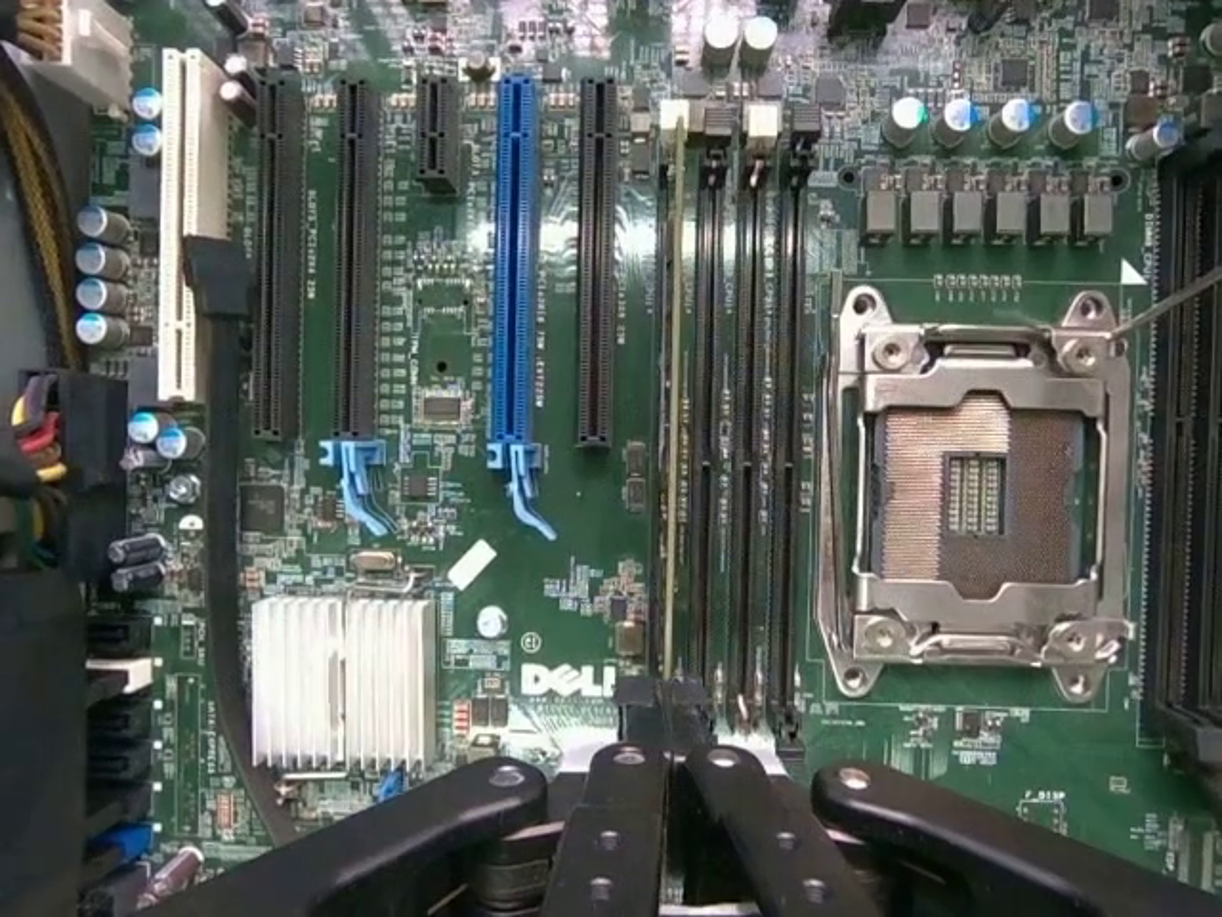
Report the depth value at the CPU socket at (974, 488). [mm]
188 mm
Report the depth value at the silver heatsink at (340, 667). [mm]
189 mm
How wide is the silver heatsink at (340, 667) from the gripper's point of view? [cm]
4.5 cm
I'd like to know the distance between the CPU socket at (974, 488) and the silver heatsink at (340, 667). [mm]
166 mm
